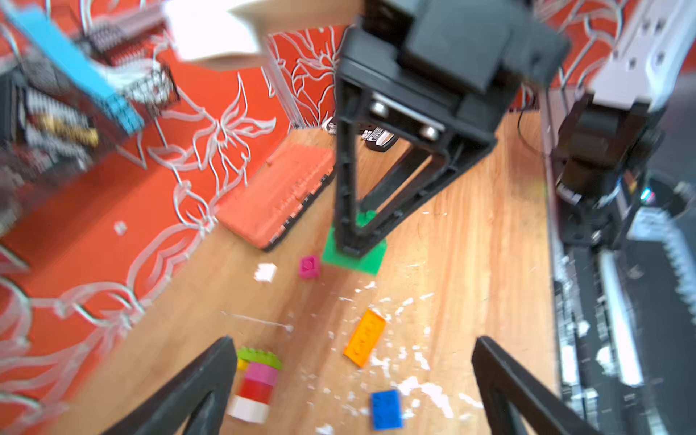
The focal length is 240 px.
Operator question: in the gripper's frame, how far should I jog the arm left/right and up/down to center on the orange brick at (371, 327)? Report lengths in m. 0.027 meters to the right / 0.208 meters down.
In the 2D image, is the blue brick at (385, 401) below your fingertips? Yes.
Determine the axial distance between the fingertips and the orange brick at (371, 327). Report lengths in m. 0.177 meters.
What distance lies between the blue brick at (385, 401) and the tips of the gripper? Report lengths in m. 0.250 meters.
